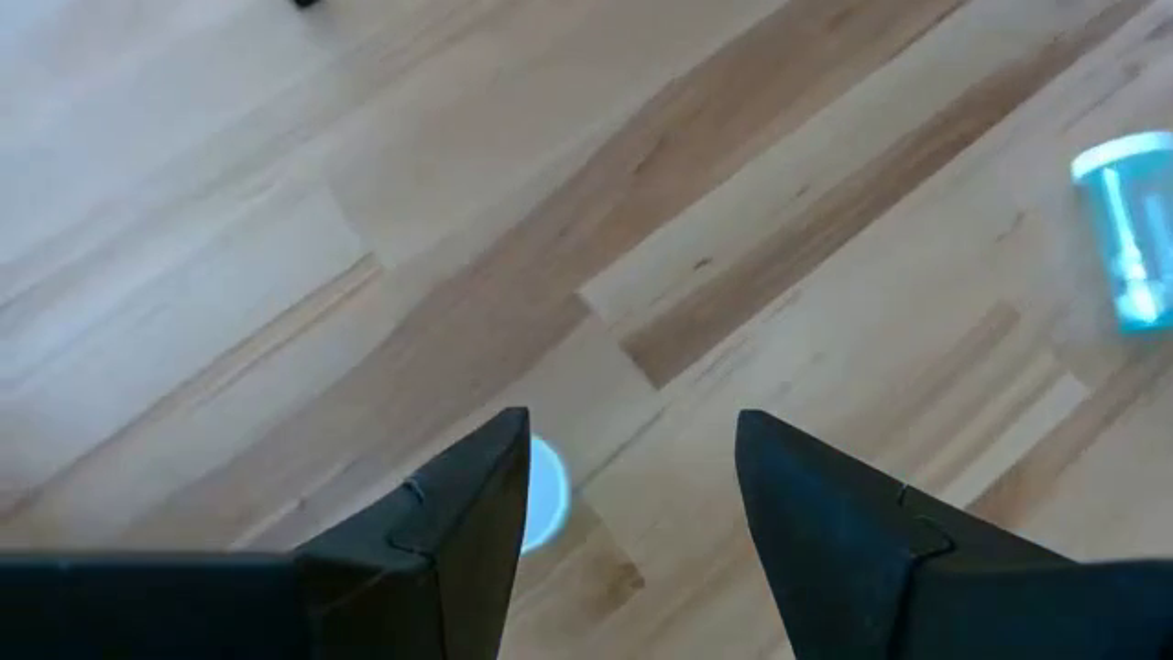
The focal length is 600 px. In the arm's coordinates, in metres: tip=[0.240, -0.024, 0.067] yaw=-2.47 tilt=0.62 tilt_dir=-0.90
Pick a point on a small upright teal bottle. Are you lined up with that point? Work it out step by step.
Small upright teal bottle: at (547, 494)
Spot straight below the gripper: (623, 463)
Gap right in the picture ≈ -0.024 m
Gap up in the picture ≈ -0.009 m
Picture right, in the arm's axes = (cos(yaw), sin(yaw)) = (cos(-2.47), sin(-2.47)) = (-0.783, -0.622)
Picture up, in the arm's axes = (-sin(yaw), cos(yaw)) = (0.622, -0.783)
Move = gap right × picture right + gap up × picture up = -0.024 × (-0.783, -0.622) + (-0.009) × (0.622, -0.783) = (0.013, 0.022) m
New position = tip + move = (0.240, -0.024) + (0.013, 0.022) = (0.253, -0.002) m
Length of the move = √(0.013² + 0.022²) = 0.026 m
Lined up (within 0.02 m)? 0.026 ≥ 0.02, so no
